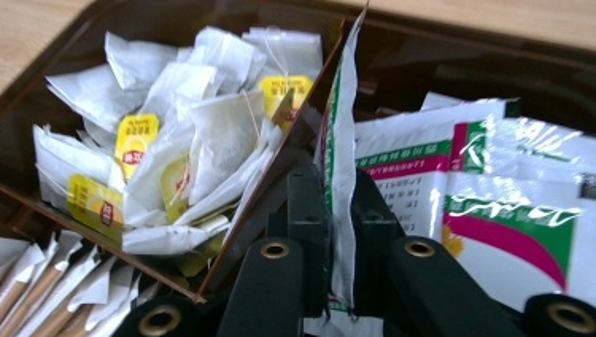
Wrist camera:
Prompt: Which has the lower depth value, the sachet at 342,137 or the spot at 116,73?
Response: The sachet at 342,137.

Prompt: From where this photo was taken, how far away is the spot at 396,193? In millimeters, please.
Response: 129 mm.

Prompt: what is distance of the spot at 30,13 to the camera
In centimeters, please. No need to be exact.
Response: 29 cm.

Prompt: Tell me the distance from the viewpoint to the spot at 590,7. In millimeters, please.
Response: 203 mm.

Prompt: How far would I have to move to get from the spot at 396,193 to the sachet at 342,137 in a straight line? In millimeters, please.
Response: 52 mm.

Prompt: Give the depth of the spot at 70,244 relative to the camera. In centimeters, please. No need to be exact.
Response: 15 cm.

